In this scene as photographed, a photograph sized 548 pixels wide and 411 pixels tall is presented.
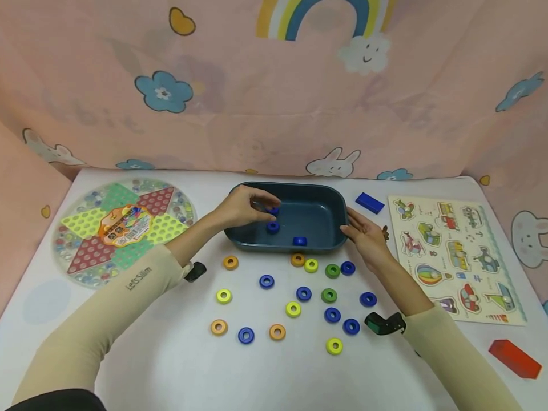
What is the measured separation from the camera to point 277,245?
0.56m

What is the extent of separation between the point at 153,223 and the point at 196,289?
0.594 ft

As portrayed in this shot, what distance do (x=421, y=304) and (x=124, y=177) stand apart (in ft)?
2.21

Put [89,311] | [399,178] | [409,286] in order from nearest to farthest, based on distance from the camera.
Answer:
[89,311] < [409,286] < [399,178]

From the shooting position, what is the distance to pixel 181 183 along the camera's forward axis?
2.115 feet

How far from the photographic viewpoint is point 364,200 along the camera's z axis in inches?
25.29

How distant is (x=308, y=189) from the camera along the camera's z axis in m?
0.63

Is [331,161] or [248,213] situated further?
[331,161]

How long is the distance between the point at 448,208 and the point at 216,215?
1.792 ft

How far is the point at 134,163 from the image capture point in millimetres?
635

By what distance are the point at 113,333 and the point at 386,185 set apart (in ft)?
2.08

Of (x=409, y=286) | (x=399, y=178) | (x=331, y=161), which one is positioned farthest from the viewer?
(x=399, y=178)

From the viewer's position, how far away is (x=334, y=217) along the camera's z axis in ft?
1.98

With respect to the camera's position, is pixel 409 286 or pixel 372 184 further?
pixel 372 184

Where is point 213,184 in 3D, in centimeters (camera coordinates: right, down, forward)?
(-14.1, -5.6, 63.2)

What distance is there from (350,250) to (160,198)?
17.31 inches

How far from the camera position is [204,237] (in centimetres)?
41.5

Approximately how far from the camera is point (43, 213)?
1.852ft

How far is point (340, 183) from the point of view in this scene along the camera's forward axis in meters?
0.67

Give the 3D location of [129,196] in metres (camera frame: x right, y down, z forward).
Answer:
(-0.327, -0.022, 0.613)

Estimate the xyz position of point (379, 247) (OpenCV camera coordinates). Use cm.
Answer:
(18.0, 7.9, 45.7)

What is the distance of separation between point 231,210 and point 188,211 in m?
0.20

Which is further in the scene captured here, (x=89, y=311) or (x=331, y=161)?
(x=331, y=161)
